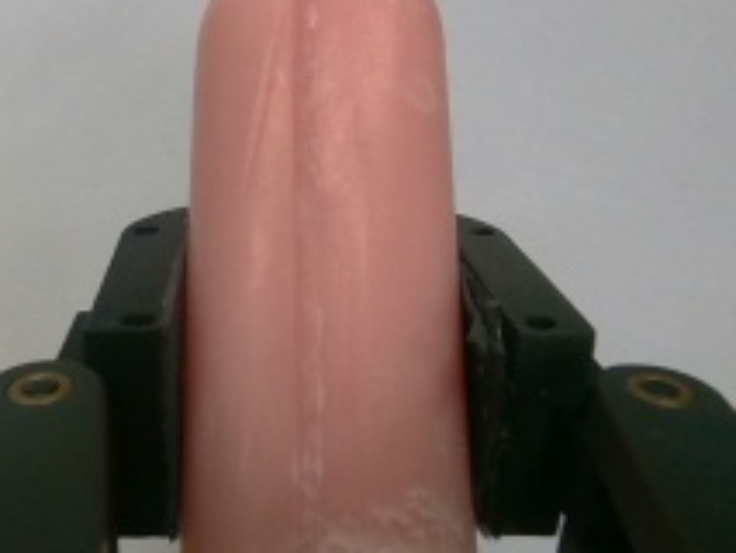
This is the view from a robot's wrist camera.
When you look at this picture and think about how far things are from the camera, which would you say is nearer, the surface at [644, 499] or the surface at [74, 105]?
surface at [644, 499]
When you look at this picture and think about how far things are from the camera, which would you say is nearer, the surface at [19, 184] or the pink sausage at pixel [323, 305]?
pink sausage at pixel [323, 305]
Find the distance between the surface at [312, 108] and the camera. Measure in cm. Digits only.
8.8
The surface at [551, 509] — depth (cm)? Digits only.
8.7
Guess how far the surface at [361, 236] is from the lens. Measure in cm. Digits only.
8.6
